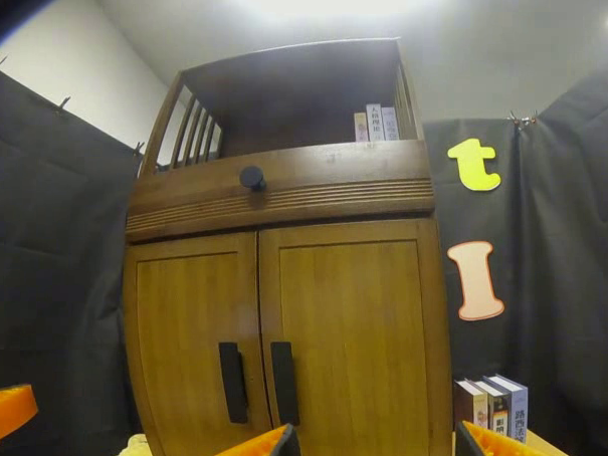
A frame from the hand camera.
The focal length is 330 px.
- Who's closer to the camera, the surface at column 193, row 83 or the surface at column 479, row 307?
A: the surface at column 479, row 307
B: the surface at column 193, row 83
- B
- distance camera the surface at column 591, row 123
A: 32.2 cm
B: 15.2 cm
C: 68.3 cm
D: 7.1 cm
- C
- From the camera's point of view, how much farther is the surface at column 466, row 280 than the surface at column 214, row 278?
A: 93.8 cm
B: 51.4 cm
- B
- Report the depth value at the surface at column 580, row 438.
A: 22.1 cm
B: 47.5 cm
C: 10.3 cm
D: 4.8 cm
- B
- What's the straight distance from the surface at column 214, row 278 over to the surface at column 479, row 307?
A: 188.0 cm
B: 92.9 cm
- B
- At what distance from the camera does the surface at column 342, row 213 appear?
A: 29.4 cm
B: 50.0 cm
C: 17.3 cm
- B
